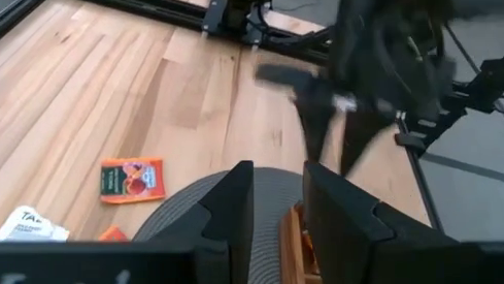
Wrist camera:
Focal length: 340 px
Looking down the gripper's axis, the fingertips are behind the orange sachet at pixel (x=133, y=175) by 27.7 cm.
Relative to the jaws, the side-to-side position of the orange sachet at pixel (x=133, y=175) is 15.8 cm to the left.
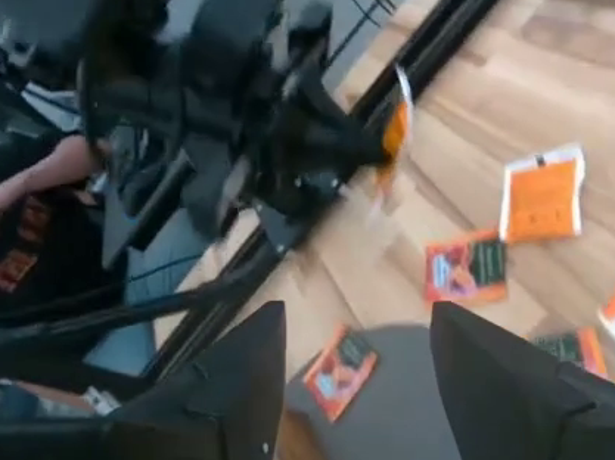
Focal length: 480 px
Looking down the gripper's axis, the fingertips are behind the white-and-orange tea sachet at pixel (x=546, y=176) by 29.5 cm.
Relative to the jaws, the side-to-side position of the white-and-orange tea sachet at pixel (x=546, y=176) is 18.1 cm to the right.
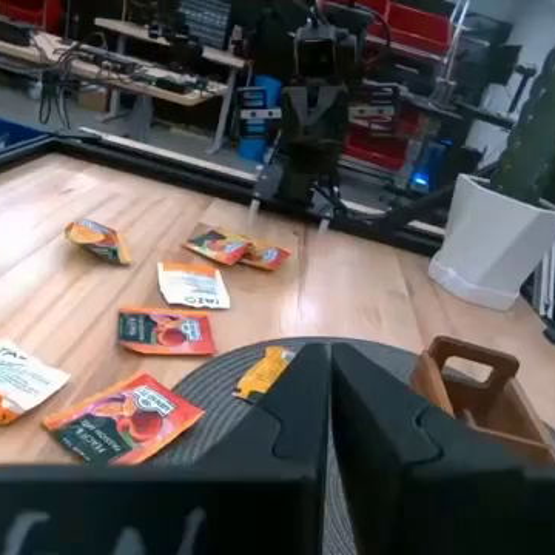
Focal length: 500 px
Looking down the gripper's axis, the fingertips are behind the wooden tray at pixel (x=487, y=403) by 24.5 cm.
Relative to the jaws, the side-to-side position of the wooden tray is 15.1 cm to the right.
